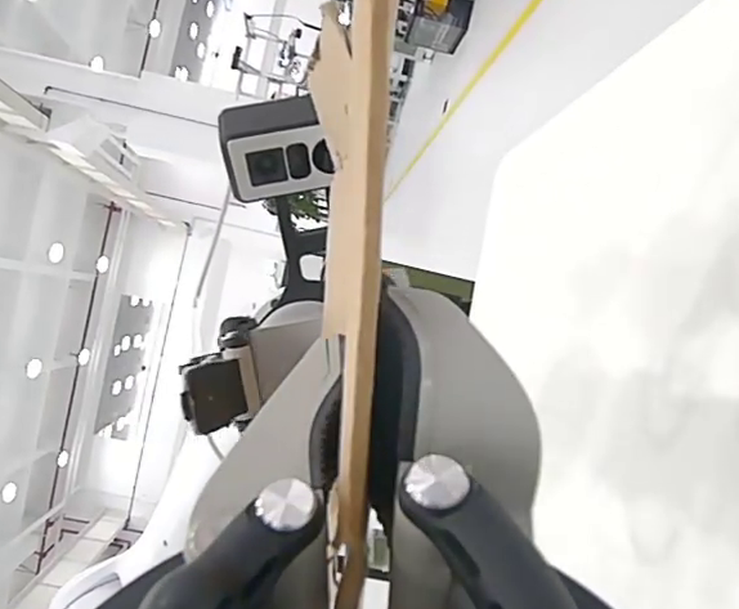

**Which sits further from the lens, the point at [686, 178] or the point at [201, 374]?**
The point at [686, 178], it's more distant.

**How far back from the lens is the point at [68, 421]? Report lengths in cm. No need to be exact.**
Its depth is about 637 centimetres.

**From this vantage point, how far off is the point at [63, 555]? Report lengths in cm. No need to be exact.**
I'd estimate 605 centimetres.

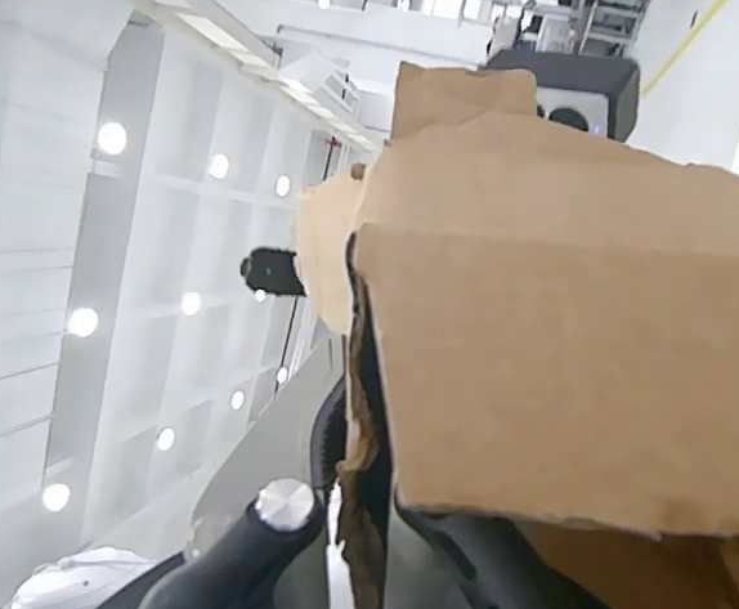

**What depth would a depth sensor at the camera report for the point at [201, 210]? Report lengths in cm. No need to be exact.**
Approximately 555 centimetres.

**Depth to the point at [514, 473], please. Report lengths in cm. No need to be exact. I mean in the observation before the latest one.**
It's 9 centimetres away.

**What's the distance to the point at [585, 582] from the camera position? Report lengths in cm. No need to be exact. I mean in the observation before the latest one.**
Close to 37 centimetres.

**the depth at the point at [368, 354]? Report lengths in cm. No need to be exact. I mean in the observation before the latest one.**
I'd estimate 10 centimetres.

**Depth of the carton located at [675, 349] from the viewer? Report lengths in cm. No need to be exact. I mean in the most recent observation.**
Depth: 8 centimetres.

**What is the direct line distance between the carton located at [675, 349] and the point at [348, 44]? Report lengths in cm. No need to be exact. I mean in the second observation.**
516 centimetres or so.

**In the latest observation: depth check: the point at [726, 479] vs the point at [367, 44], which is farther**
The point at [367, 44], it's more distant.

